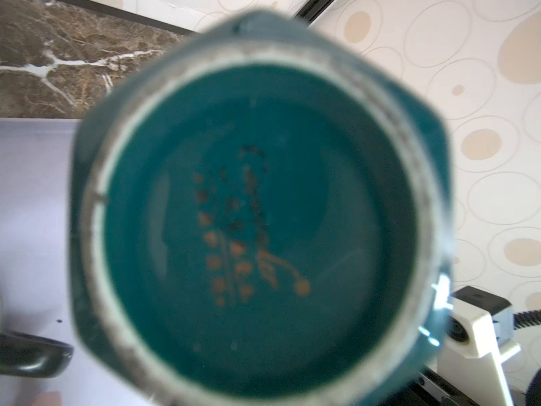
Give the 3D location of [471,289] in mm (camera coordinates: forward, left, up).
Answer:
(203, -165, -67)

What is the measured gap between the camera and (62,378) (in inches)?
6.90

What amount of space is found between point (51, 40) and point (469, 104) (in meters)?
0.690

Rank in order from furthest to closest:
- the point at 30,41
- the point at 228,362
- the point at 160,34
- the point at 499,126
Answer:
the point at 499,126 > the point at 160,34 > the point at 30,41 > the point at 228,362

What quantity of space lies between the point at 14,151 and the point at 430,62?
68.0 cm

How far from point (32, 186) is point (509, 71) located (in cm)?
72.6

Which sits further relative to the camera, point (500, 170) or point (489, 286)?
point (489, 286)

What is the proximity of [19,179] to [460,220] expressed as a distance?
2.446ft

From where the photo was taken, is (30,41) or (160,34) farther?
(160,34)

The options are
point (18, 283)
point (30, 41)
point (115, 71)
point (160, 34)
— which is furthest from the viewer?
point (160, 34)

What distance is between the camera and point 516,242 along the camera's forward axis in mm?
509

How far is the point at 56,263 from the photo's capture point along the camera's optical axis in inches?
7.53

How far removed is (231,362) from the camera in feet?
0.212

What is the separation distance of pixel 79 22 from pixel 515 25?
684 millimetres

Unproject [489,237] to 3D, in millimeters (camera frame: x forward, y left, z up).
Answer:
(529, -465, -69)

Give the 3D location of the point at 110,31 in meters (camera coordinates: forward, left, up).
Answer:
(0.299, 0.225, 0.225)

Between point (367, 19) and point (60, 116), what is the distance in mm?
614

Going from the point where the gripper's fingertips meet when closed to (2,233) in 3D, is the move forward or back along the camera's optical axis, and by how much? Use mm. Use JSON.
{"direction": "forward", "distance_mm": 77}

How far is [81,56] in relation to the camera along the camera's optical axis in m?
0.261

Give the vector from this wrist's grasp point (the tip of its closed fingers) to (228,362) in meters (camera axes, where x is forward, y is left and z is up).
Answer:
(-0.029, 0.003, 0.008)

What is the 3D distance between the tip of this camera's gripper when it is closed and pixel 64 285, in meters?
0.206

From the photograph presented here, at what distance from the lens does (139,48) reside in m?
0.327

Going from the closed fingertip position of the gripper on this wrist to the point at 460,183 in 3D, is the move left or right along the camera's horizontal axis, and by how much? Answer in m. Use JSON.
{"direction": "right", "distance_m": 0.416}

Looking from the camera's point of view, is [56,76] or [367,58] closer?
[56,76]

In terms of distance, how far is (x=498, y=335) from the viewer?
17.9 centimetres

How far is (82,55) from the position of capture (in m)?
0.262

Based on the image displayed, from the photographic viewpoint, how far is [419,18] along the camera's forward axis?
1.599ft
